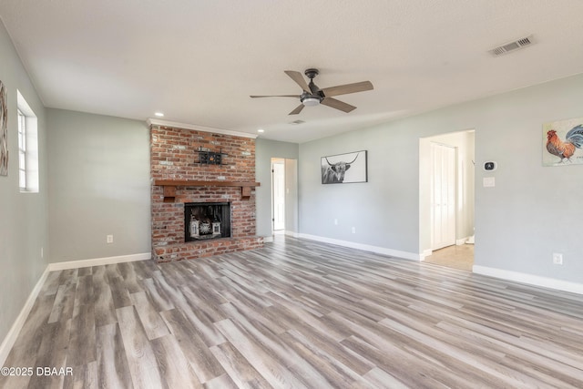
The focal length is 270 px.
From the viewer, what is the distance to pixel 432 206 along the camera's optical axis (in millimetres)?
4996

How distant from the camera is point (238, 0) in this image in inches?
70.2

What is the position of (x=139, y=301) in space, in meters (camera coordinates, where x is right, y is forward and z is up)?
(-1.62, 2.84, -1.14)

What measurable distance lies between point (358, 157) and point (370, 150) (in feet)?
0.95

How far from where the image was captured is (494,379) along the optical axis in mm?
1625

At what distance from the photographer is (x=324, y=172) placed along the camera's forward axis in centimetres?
611

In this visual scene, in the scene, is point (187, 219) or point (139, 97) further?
point (187, 219)

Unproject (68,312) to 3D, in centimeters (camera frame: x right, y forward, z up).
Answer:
(-215, 257, -115)

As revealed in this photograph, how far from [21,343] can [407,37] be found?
3898 millimetres

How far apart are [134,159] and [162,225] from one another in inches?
48.9

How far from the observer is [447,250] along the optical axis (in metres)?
5.10

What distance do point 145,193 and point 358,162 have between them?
404cm

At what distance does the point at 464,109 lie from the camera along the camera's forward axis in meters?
3.82

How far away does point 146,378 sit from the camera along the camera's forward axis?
1.64 metres

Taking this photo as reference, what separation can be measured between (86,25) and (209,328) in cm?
259

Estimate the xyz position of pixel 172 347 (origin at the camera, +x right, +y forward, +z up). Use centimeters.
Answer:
(-88, 198, -114)

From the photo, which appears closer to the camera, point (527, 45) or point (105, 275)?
point (527, 45)

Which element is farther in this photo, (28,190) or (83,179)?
(83,179)

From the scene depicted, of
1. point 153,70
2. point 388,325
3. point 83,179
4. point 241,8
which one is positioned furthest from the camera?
point 83,179

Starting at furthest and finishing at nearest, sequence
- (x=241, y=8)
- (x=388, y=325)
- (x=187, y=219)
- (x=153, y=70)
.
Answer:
(x=187, y=219) > (x=153, y=70) > (x=388, y=325) > (x=241, y=8)

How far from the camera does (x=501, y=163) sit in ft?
11.4

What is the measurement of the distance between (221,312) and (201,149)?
3402mm

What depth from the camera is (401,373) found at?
5.51 ft
